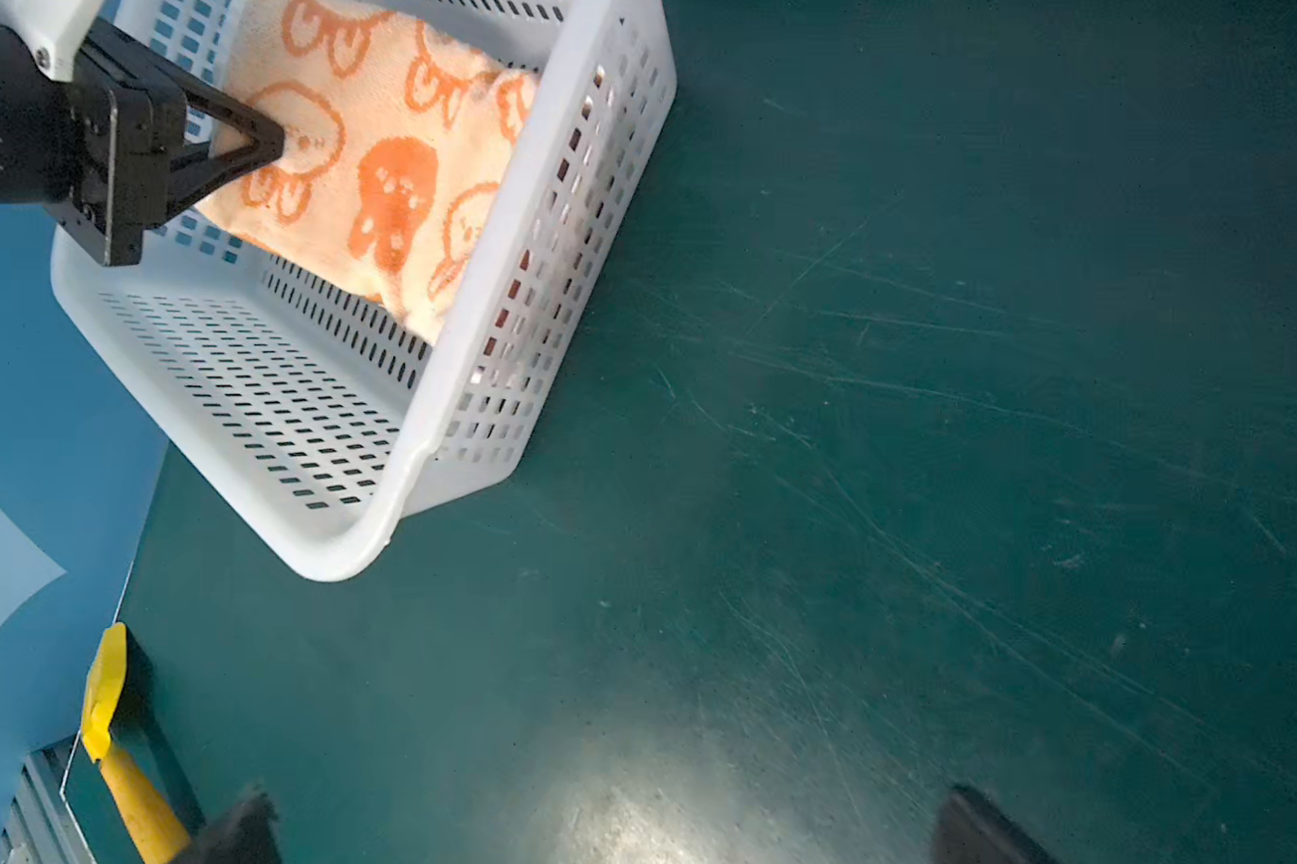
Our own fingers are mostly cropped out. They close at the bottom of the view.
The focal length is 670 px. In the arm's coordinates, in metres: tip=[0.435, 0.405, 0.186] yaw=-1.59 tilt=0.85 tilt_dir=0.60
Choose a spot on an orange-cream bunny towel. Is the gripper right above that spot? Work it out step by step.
Orange-cream bunny towel: at (393, 167)
Spot straight below the gripper: (843, 699)
Gap right in the picture ≈ -0.170 m
Gap up in the picture ≈ 0.217 m
Picture right, in the arm's axes = (cos(yaw), sin(yaw)) = (cos(-1.59), sin(-1.59)) = (-0.019, -1.000)
Picture up, in the arm's axes = (-sin(yaw), cos(yaw)) = (1.000, -0.019)
Move = gap right × picture right + gap up × picture up = -0.170 × (-0.019, -1.000) + 0.217 × (1.000, -0.019) = (0.220, 0.166) m
New position = tip + move = (0.435, 0.405) + (0.220, 0.166) = (0.655, 0.571) m
Length of the move = √(0.220² + 0.166²) = 0.276 m
Lined up (within 0.02 m)? 0.276 ≥ 0.02, so no
